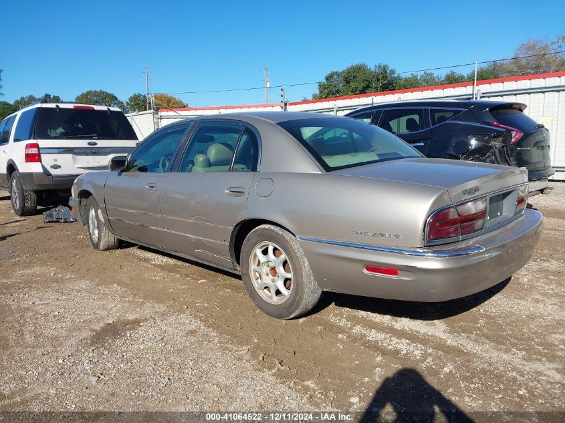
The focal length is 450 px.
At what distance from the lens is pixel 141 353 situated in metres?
2.97

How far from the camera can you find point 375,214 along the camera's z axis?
2756mm

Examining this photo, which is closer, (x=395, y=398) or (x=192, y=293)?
(x=395, y=398)

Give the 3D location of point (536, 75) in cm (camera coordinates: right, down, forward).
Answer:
(659, -352, 1173)

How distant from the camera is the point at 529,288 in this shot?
400cm

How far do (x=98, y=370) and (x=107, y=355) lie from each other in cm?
19

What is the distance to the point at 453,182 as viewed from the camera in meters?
2.79

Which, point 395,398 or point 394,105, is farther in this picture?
point 394,105

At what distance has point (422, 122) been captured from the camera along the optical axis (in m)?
6.76

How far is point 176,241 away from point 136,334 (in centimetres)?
113

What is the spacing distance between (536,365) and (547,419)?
570mm

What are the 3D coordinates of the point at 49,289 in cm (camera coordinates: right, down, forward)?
(-221, 74, 429)

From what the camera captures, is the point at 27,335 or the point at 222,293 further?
the point at 222,293

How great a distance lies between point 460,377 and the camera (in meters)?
2.60

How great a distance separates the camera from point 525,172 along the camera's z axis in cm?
347

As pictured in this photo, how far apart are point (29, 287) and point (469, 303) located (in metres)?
4.05

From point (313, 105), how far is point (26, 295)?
12.9 metres

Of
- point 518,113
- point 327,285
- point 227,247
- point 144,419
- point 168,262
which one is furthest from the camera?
point 518,113

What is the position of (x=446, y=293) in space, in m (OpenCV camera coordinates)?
(0.98, 0.49, 2.71)

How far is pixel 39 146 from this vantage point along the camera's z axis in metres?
7.46

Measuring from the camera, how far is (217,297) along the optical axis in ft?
13.0

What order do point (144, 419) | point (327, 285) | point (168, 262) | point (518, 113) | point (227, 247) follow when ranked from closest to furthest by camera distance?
point (144, 419) < point (327, 285) < point (227, 247) < point (168, 262) < point (518, 113)

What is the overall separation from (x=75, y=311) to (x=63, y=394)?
1.30 metres
